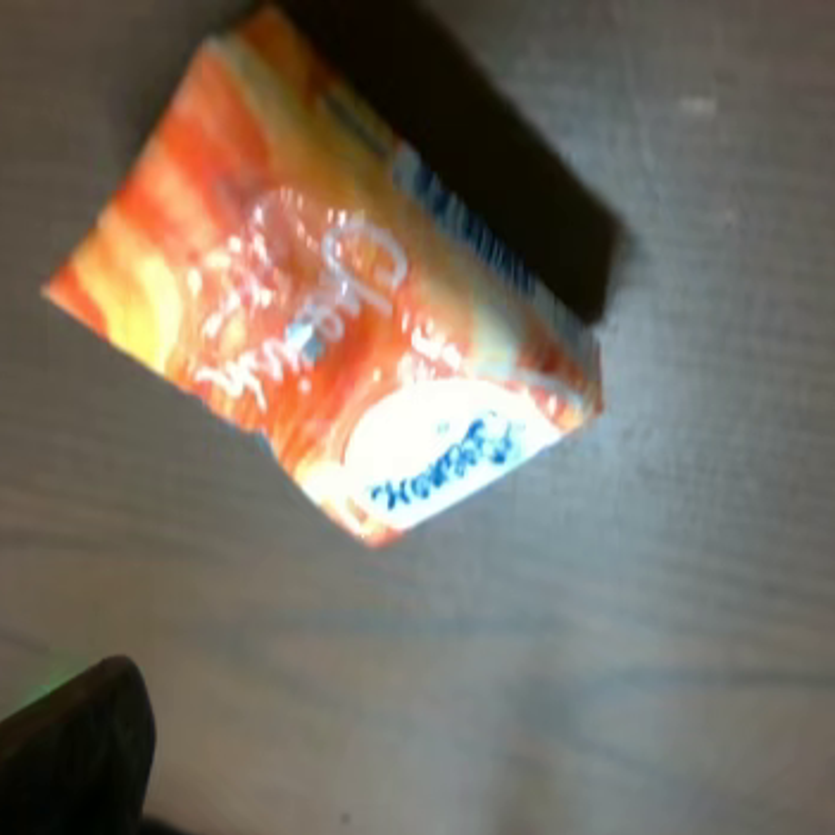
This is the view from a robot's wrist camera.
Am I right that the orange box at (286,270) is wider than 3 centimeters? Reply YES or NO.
YES
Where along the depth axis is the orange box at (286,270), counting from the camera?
about 10.4 centimeters
